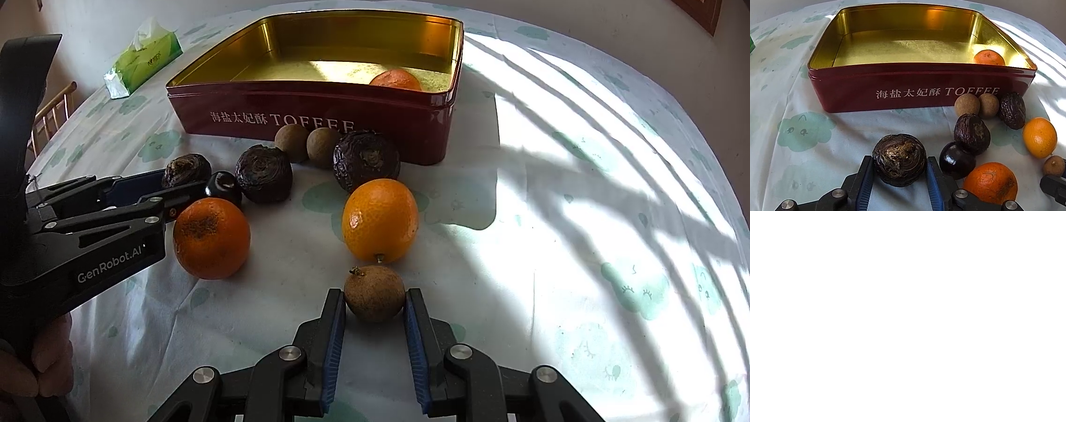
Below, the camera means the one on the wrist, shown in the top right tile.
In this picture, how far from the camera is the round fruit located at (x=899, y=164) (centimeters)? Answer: Approximately 10.6 cm.
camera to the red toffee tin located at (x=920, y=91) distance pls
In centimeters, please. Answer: 14.6 cm, roughly.
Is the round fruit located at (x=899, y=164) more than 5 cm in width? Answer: no
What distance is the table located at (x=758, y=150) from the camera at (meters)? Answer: Approximately 0.127 m.
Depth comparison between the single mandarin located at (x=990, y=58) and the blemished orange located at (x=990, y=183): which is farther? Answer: My answer is the single mandarin.
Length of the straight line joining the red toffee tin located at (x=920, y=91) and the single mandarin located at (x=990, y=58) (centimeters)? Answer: Straight line: 10.0 cm.
